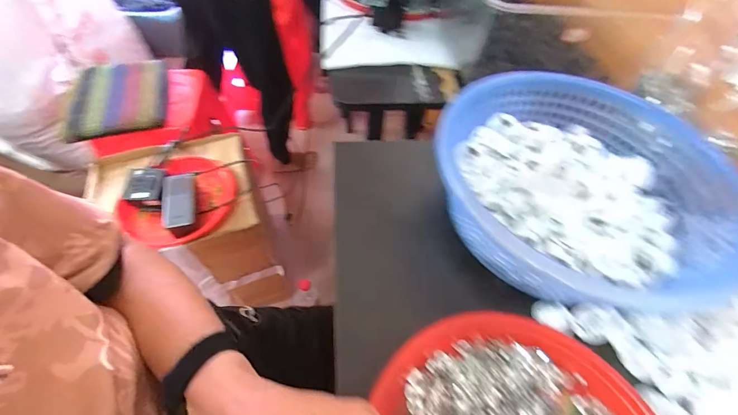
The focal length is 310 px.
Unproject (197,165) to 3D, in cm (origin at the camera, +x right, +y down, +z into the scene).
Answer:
(-39.0, -9.4, 70.9)

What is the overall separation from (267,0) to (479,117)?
0.602 metres

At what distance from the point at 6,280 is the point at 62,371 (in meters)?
0.060

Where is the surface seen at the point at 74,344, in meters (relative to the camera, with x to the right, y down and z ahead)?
(-0.178, 0.083, 0.189)

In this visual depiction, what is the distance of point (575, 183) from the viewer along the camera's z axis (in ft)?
1.027

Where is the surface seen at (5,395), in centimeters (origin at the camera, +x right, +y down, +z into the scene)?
(-18.3, 9.5, 15.7)

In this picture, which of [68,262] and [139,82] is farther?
[139,82]

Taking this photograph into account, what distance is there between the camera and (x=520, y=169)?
349 millimetres

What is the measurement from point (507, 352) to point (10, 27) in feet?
4.858

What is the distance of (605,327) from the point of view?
29.8cm

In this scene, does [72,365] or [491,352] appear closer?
[72,365]

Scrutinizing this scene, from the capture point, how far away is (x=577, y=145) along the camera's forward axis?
1.210 feet

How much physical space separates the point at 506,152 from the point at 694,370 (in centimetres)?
25.9

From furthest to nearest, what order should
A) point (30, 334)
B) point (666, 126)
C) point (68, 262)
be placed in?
point (666, 126) > point (68, 262) > point (30, 334)

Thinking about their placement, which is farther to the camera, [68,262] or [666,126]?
[666,126]

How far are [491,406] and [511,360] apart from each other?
0.044 m

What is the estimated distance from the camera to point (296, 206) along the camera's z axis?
4.176ft

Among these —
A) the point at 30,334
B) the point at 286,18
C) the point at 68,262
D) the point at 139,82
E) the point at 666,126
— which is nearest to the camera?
the point at 30,334

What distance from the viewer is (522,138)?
0.376 m

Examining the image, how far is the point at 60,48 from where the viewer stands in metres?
1.300

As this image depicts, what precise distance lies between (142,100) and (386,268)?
80.9 centimetres

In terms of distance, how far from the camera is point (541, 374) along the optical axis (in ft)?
0.898

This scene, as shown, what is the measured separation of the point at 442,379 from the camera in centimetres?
27.1
